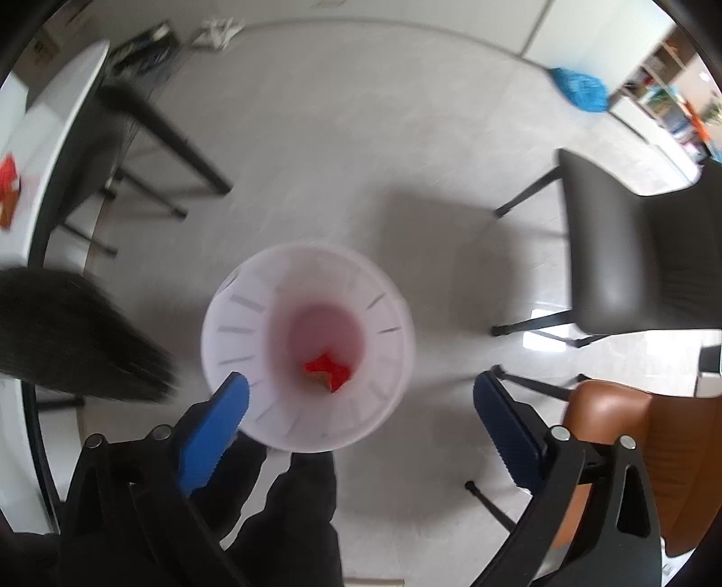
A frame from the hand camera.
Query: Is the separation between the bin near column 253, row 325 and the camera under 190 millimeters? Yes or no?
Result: no
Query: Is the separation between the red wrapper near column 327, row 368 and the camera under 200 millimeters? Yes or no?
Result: no
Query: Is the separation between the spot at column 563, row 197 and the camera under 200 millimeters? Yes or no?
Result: no
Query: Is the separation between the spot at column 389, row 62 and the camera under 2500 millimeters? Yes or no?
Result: yes
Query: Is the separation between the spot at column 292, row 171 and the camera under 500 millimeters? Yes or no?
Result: no
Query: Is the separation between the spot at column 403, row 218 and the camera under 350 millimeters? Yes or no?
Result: no
